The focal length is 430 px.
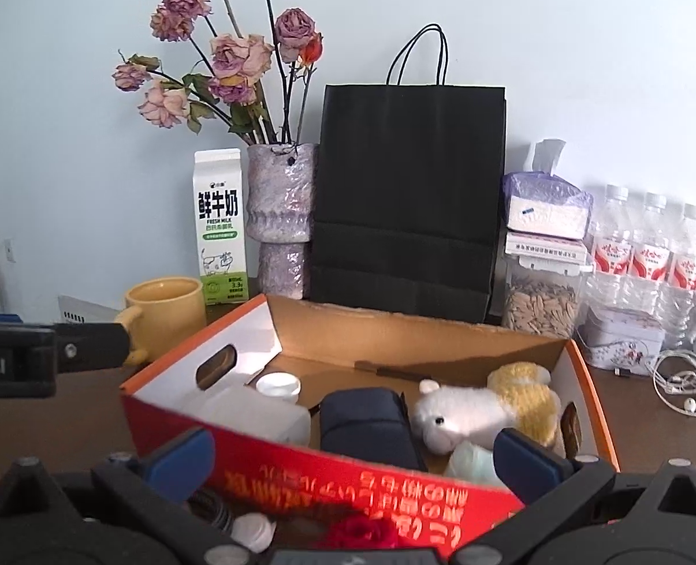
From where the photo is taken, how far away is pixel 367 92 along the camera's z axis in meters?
0.548

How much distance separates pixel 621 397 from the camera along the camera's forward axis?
15.77 inches

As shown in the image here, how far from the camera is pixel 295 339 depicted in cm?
47.5

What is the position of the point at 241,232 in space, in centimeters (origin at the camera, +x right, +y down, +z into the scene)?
(-15.8, -7.5, 62.3)

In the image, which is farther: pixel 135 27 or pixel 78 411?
pixel 135 27

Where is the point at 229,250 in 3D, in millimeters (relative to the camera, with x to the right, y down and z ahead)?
(-176, -50, 625)

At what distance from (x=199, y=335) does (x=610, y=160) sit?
1.904 feet

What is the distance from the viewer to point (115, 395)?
1.267 feet

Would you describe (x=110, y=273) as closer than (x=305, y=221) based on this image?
No

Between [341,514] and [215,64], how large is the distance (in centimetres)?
52.7

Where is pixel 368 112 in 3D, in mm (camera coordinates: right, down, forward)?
(27, -232, 552)

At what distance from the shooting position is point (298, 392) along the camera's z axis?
1.261ft

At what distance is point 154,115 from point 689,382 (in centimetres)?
79.6

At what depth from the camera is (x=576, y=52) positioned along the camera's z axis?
500mm

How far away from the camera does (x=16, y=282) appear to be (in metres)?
1.278

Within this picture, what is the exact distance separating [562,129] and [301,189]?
39.3 centimetres

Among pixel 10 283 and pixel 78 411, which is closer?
pixel 78 411

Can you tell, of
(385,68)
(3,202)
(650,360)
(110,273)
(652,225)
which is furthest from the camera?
(3,202)

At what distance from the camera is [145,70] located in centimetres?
58.9

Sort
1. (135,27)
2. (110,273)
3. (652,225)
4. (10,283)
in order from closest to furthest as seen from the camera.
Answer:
1. (652,225)
2. (135,27)
3. (110,273)
4. (10,283)

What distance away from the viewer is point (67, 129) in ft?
3.137

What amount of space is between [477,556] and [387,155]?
21.44 inches

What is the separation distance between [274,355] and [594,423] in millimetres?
337
